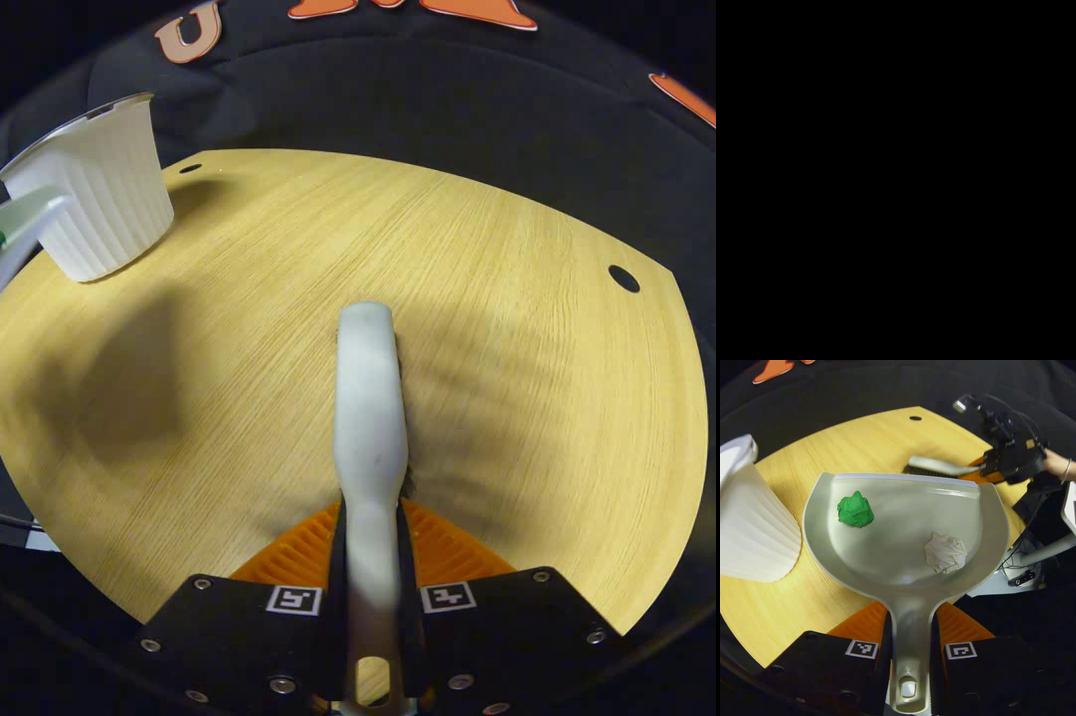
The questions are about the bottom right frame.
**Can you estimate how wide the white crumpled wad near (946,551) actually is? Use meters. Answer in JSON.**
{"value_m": 0.043}

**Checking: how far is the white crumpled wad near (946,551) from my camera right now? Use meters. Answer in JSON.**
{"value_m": 0.160}

